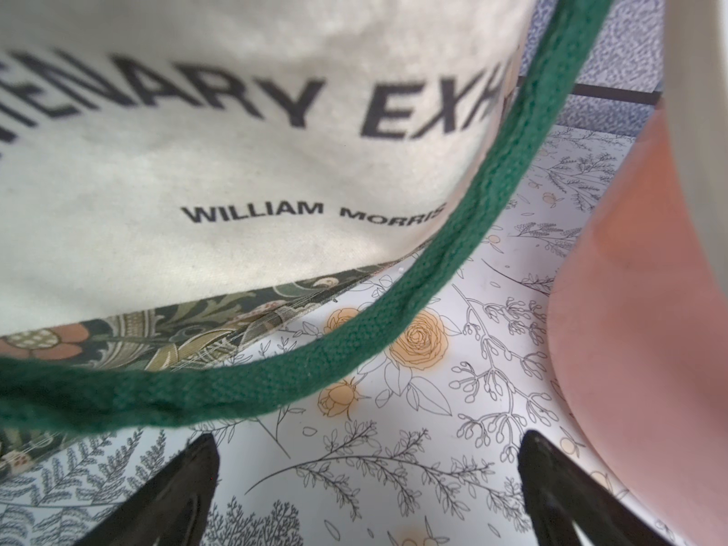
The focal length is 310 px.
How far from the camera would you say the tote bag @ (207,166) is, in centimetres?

About 6.9 centimetres

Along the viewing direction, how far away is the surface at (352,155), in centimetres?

About 6.4 centimetres

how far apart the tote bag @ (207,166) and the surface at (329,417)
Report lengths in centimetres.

About 12.8 centimetres

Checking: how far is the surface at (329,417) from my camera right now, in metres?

About 0.157 metres

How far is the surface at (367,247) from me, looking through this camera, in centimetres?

About 11.2 centimetres

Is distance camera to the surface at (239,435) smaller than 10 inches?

Yes

